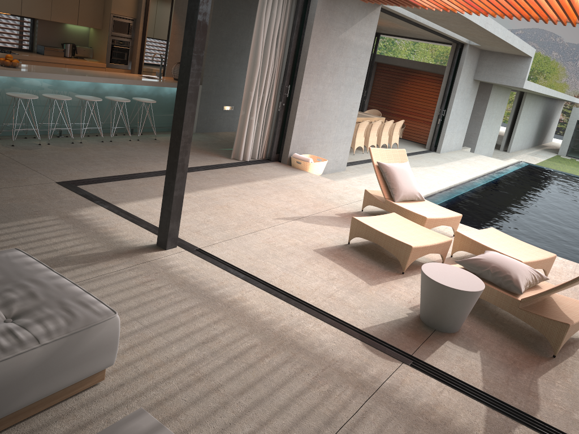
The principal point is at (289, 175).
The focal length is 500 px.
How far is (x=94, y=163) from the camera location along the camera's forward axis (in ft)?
20.5

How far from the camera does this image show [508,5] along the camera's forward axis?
6044mm

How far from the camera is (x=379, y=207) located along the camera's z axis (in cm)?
621

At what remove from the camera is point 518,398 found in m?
3.11

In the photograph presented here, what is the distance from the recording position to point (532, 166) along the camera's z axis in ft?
53.1

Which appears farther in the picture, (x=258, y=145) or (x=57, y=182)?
(x=258, y=145)

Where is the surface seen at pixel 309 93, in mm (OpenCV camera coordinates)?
(322, -1345, 8237)

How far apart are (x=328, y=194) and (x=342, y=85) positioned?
9.34ft

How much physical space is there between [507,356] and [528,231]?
5262 millimetres

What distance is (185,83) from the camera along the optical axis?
3.88 m

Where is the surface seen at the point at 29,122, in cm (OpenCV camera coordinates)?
(-362, -73, 696)

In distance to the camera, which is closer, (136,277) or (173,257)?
(136,277)

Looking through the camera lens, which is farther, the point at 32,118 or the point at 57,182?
the point at 32,118

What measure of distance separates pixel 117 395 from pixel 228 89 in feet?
25.9

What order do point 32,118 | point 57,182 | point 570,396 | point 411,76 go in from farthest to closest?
point 411,76 > point 32,118 > point 57,182 > point 570,396

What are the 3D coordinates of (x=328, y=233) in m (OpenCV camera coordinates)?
(0.42, 0.63, 5.40)

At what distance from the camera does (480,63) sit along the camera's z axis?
51.2ft

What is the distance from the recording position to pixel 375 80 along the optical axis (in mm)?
20903

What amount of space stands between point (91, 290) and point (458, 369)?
2.50 m

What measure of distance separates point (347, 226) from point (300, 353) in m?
2.76

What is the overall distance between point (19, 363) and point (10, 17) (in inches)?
338

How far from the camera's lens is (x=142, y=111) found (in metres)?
8.50

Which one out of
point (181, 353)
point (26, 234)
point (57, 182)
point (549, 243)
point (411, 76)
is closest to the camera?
point (181, 353)
